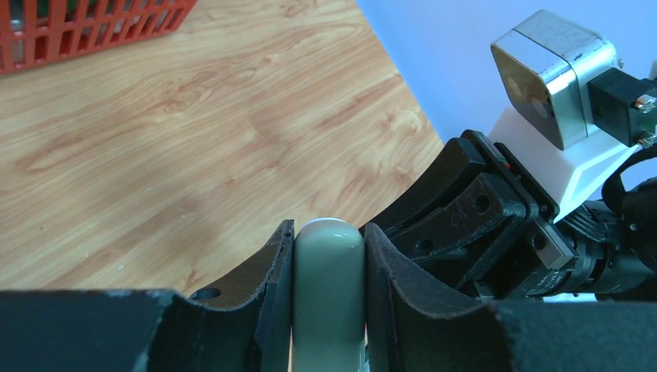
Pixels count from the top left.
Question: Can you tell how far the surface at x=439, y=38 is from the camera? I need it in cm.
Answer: 62.0 cm

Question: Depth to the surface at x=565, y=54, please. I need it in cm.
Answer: 11.4 cm

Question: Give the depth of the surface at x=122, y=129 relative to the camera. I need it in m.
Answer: 0.317 m

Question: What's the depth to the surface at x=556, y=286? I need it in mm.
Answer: 177 mm

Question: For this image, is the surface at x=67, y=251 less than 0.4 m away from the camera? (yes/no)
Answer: Yes

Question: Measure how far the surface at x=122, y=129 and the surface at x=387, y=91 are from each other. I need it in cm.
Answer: 42.3 cm

